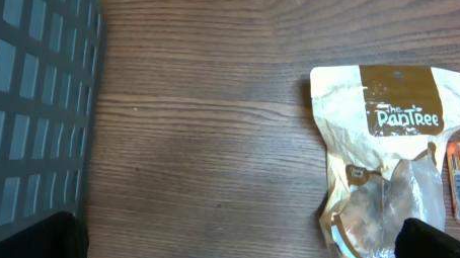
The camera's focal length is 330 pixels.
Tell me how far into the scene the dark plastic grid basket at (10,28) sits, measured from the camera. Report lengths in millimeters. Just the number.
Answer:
175
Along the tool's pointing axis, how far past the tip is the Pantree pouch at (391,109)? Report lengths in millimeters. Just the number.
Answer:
184
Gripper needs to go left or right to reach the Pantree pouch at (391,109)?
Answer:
right
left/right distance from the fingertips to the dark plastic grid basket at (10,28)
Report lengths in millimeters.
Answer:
left by 122
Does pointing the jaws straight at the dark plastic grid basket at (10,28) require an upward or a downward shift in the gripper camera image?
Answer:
up
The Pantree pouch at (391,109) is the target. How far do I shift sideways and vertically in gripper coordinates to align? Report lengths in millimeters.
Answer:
right by 131 and down by 46
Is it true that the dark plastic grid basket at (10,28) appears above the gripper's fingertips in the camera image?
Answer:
yes
